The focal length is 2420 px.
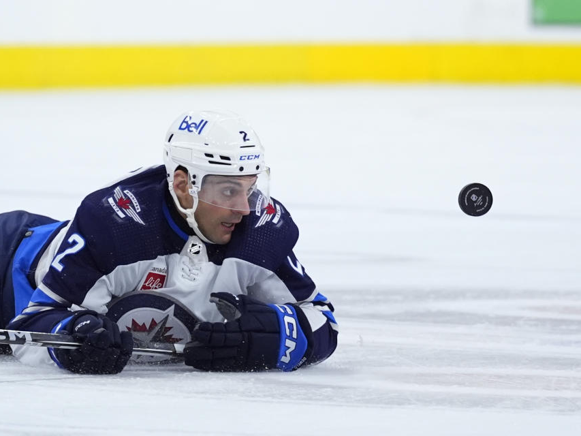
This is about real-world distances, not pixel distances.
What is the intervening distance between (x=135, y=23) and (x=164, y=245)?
20179 millimetres

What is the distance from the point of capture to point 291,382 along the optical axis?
5816mm

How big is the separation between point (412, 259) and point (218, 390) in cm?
418

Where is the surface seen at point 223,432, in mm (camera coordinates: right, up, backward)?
(-135, -429, -4852)

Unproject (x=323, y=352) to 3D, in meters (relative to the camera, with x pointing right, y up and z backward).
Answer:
(0.08, -0.34, -6.16)

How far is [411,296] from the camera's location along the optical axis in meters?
8.38

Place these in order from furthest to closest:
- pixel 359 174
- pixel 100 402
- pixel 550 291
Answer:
1. pixel 359 174
2. pixel 550 291
3. pixel 100 402

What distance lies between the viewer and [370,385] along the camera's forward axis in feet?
19.2

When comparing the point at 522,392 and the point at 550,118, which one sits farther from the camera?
the point at 550,118

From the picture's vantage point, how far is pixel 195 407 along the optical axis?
5239 millimetres

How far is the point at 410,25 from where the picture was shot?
28.1 m

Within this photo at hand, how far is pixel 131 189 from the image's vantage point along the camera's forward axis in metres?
5.94

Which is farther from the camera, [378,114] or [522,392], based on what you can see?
[378,114]

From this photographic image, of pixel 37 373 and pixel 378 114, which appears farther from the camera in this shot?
pixel 378 114

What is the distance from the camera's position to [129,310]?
6.03 metres

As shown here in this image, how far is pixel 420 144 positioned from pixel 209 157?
1292 centimetres

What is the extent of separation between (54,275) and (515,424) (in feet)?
4.19

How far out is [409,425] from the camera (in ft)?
16.5

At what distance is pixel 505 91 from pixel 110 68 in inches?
175

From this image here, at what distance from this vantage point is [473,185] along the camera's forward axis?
6.11 m

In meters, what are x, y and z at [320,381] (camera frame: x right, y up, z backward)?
(0.07, -0.40, -5.90)

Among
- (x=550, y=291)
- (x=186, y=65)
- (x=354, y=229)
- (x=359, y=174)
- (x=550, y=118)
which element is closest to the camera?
(x=550, y=291)

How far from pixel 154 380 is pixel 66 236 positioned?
0.41 meters
